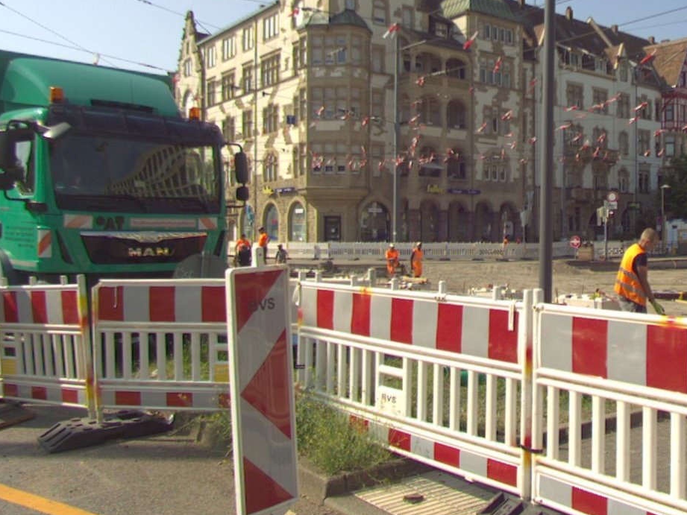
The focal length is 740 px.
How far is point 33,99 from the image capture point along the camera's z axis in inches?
350

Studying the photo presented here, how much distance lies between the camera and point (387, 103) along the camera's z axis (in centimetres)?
5250

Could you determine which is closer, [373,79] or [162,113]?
[162,113]

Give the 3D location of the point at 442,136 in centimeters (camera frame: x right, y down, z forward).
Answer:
(712, -841, 5262)

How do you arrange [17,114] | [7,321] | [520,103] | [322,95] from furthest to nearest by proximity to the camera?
[520,103]
[322,95]
[17,114]
[7,321]

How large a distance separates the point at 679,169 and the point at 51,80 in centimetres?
6402

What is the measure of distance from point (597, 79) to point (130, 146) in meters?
61.8

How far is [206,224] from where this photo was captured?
935 centimetres

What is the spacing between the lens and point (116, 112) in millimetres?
10378

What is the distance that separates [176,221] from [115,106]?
88.3 inches

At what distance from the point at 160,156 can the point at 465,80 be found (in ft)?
152

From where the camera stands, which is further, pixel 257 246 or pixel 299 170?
pixel 299 170

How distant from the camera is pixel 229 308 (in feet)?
17.7

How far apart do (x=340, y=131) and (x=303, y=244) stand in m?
7.78

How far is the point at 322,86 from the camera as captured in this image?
5013 centimetres

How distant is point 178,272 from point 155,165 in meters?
3.22

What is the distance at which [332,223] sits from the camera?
51.6m

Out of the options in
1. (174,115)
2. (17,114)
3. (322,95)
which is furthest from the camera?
(322,95)

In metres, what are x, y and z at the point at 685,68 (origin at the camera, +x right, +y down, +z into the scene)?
(34.24, -18.50, 69.99)

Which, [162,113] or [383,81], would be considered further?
[383,81]

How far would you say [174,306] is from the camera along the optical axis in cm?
552

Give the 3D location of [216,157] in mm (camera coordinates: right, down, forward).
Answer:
(-1515, -1196, 9459)

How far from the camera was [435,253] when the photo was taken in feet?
151
